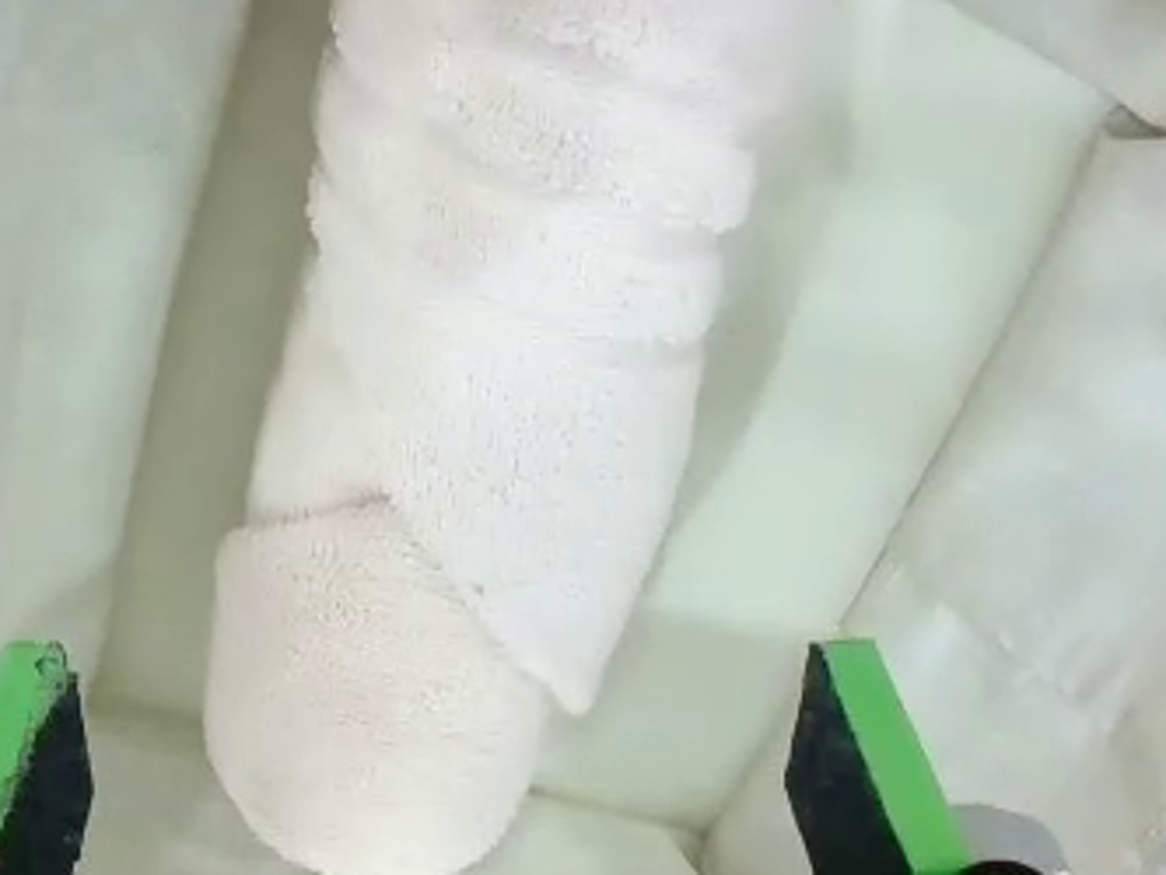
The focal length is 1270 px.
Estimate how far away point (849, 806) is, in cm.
11.6
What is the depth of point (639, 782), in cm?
33.4
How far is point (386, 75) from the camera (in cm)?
18.0
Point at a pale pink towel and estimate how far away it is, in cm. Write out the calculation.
Pixel: (509, 432)
Opposite edges: (303, 280), (702, 387)
Apparent span = sqrt((702 - 303)^2 + (387 - 280)^2) = 413 px
Real span ≈ 6.7 cm
Depth = focal length * real span / apparent span = 1270 * 6.7 / 413 = 20.6 cm
